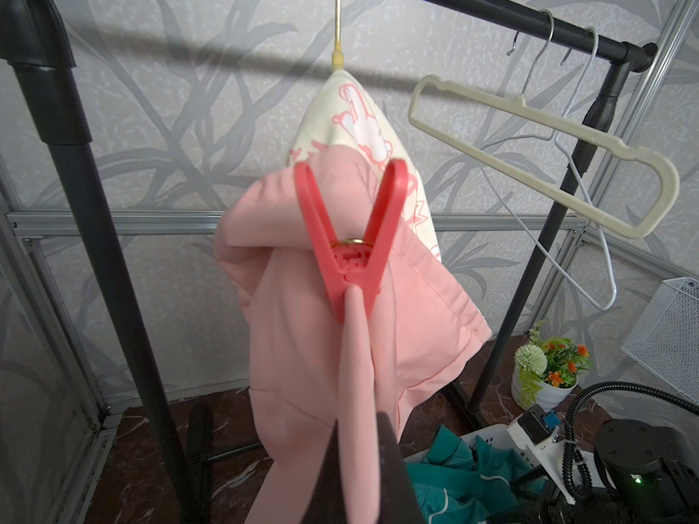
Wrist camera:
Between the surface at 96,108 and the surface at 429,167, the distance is 21.9 inches.
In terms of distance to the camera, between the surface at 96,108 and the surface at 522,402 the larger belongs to the surface at 522,402.
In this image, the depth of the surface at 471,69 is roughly 21.4 inches.
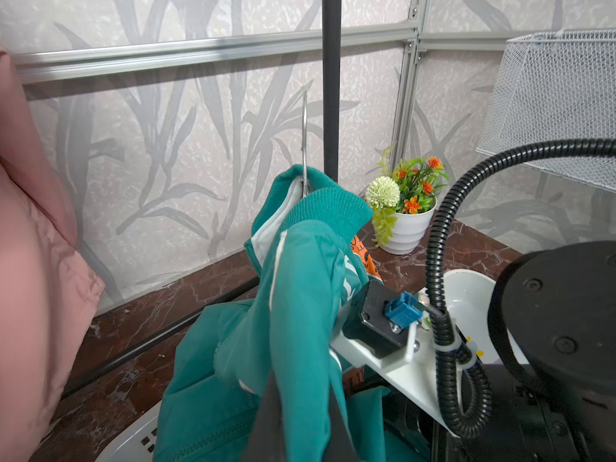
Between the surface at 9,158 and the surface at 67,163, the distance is 6.4 inches.
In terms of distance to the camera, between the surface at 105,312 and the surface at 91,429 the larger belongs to the surface at 105,312.
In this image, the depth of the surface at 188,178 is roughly 20.6 inches.
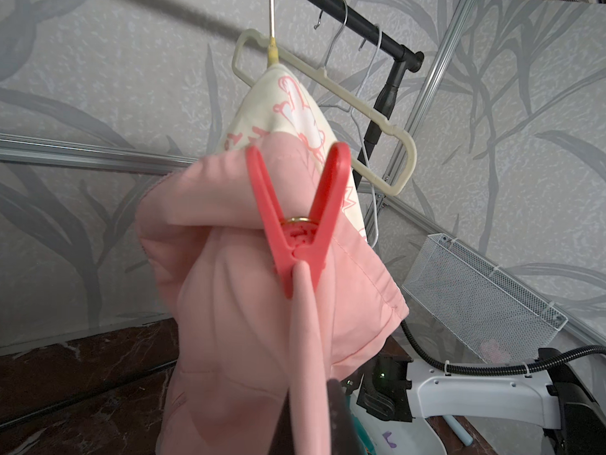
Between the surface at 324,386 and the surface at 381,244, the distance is 39.6 inches.
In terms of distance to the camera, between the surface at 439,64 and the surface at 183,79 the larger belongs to the surface at 439,64.
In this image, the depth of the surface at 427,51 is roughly 31.6 inches.
